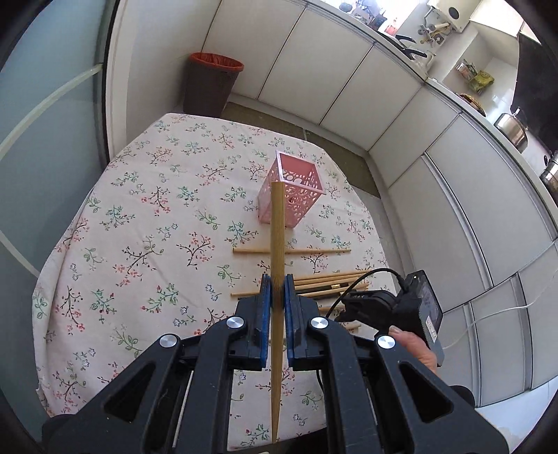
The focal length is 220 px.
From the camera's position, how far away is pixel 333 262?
0.398 meters

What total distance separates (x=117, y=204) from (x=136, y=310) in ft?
0.576

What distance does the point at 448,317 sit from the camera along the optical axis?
1.879 feet

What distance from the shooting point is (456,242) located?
0.634 m

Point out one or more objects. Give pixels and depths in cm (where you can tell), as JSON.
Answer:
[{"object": "pink perforated holder", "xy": [291, 196], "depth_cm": 33.7}, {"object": "frosted glass panel", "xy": [42, 147]}, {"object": "brown bin", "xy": [211, 84], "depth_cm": 75.8}]

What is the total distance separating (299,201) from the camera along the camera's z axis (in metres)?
0.349

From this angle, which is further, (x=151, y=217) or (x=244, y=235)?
(x=244, y=235)

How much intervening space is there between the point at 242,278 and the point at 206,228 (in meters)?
0.097

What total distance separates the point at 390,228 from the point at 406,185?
0.825ft

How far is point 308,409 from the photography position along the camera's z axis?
224 millimetres

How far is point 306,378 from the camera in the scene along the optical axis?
0.254 meters

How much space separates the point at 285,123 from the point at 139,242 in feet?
3.865

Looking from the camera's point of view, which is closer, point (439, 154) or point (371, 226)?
point (371, 226)

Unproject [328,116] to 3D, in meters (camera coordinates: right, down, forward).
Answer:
(0.304, -0.680, 1.166)

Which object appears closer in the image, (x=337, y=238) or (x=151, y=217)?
(x=151, y=217)

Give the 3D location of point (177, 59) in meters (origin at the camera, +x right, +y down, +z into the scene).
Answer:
(-0.414, -0.690, 0.600)

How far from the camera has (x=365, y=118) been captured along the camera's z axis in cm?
113.6

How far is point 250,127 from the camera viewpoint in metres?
0.518
